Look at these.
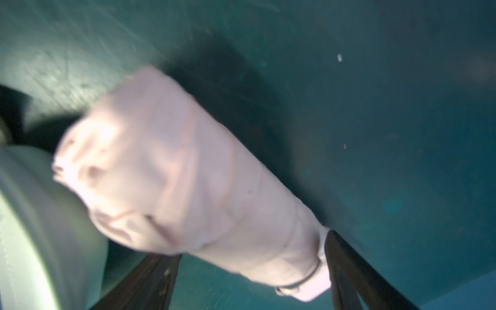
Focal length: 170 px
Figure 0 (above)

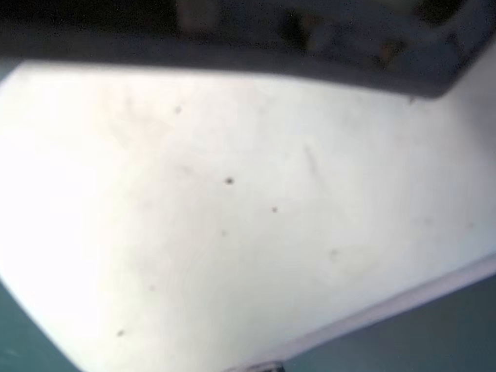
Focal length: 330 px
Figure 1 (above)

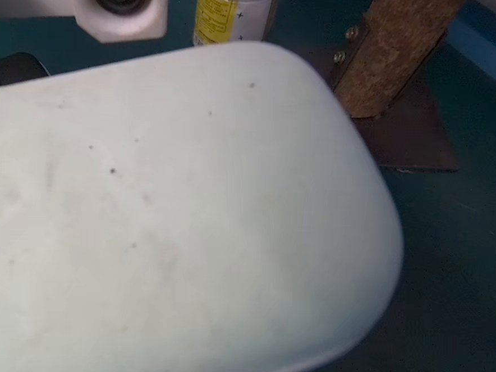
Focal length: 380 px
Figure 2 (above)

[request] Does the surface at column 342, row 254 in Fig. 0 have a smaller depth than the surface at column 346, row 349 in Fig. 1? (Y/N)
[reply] Y
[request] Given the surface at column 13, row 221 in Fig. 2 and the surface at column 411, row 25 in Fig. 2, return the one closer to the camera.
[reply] surface at column 13, row 221 in Fig. 2
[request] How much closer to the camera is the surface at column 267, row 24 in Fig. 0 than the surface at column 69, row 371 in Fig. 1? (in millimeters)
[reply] 52
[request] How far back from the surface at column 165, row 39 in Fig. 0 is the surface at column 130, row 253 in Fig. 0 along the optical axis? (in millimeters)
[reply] 55
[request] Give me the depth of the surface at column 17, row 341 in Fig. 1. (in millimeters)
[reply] 127
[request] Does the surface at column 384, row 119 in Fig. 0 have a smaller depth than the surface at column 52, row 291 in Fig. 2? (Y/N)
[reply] N
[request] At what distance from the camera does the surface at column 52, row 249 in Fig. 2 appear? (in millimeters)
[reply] 66
